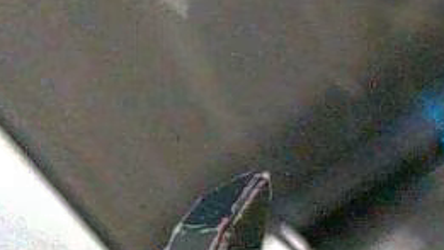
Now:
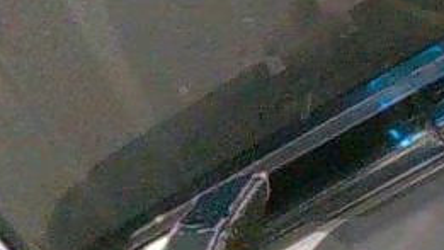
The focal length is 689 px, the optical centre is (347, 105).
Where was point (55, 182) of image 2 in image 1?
[164, 207]
